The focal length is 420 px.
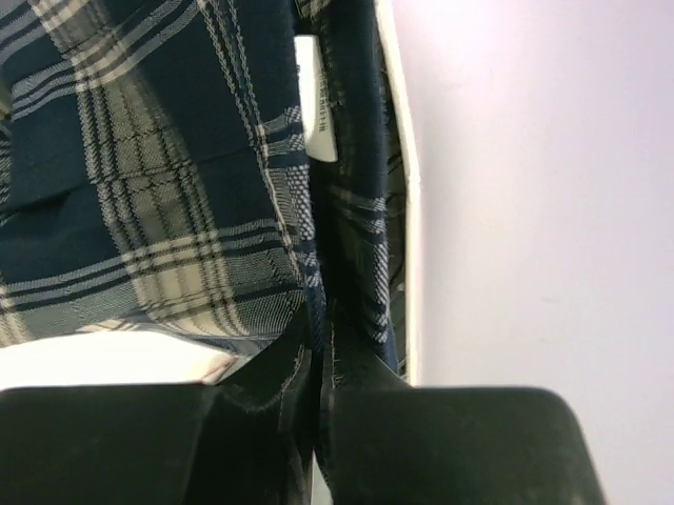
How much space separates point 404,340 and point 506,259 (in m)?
0.192

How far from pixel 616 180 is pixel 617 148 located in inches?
1.06

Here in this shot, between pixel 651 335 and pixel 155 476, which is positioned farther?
pixel 651 335

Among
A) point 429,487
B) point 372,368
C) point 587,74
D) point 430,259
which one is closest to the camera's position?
point 429,487

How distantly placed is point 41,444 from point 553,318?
462 mm

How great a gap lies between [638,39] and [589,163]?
10.0 cm

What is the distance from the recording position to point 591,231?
0.382 meters

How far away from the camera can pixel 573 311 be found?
1.334ft

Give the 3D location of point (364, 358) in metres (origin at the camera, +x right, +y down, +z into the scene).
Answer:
(0.006, 0.023, 0.092)

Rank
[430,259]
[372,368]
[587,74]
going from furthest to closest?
[430,259], [587,74], [372,368]

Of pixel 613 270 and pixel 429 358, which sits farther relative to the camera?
pixel 429 358

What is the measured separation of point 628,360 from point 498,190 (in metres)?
0.202

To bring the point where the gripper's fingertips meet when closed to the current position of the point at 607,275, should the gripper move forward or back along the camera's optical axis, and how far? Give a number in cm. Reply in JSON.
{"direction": "forward", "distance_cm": 22.9}

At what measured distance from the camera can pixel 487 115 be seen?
0.435 metres

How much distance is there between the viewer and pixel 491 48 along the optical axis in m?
0.415

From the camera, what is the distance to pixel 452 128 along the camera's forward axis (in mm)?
471

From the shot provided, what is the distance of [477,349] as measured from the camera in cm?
49.9

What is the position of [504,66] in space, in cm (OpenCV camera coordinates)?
(16.4, -18.7, 40.9)

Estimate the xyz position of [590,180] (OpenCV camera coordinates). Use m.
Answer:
(0.228, -0.068, 0.374)

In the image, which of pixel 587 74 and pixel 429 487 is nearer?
pixel 429 487

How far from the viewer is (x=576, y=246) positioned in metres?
0.394

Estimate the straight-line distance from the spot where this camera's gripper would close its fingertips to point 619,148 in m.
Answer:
0.337

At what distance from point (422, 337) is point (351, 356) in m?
0.492

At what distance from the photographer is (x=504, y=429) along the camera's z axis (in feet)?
0.103

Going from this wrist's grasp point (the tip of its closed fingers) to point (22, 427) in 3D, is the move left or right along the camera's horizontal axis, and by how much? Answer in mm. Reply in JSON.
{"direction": "left", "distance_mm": 19}

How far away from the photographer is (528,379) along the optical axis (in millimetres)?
454

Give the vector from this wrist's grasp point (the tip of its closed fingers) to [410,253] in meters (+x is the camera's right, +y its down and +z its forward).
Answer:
(0.099, -0.023, 0.401)
